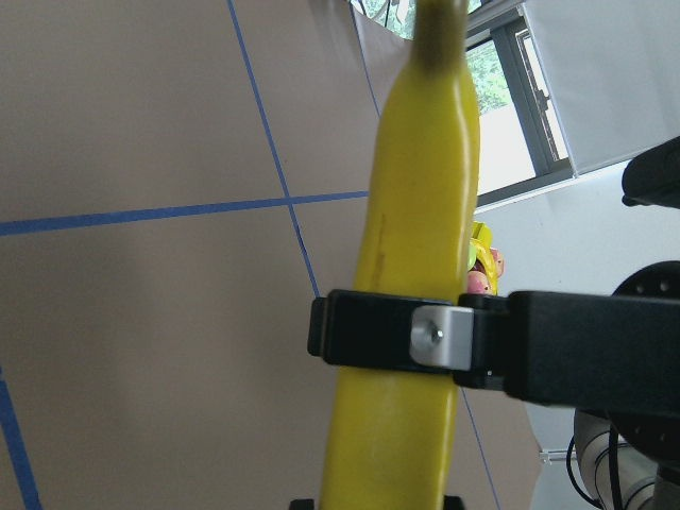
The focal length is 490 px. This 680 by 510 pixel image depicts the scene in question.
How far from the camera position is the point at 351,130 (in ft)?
2.90

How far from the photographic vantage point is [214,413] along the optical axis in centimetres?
47.5

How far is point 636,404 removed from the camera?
11.7 centimetres

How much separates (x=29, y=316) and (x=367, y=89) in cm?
78.7

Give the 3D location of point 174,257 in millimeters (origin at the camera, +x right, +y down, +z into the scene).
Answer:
(-162, 1, 483)

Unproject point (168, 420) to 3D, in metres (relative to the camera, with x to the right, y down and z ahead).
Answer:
(-0.150, 0.143, 0.432)

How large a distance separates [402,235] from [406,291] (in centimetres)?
1.7

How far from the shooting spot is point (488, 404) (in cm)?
111.6

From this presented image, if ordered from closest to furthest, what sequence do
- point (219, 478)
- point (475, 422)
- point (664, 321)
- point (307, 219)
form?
point (664, 321)
point (219, 478)
point (307, 219)
point (475, 422)

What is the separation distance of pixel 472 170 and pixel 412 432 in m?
0.08

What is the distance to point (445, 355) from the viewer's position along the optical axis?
0.425 ft

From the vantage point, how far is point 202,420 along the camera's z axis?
46.2cm

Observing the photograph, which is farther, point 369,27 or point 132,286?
point 369,27

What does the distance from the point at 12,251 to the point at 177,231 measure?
0.16 metres

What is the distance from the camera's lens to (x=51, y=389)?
1.177 feet

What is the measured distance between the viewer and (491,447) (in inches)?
42.05

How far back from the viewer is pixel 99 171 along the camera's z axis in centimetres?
43.8

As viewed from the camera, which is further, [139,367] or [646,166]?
[139,367]

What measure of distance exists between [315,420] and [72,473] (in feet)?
0.97

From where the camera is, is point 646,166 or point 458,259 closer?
point 458,259

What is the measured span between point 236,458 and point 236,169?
12.72 inches

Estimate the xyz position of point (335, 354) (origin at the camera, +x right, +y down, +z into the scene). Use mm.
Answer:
(-1, 27, 135)

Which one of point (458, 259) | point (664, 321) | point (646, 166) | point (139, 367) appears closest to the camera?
point (664, 321)
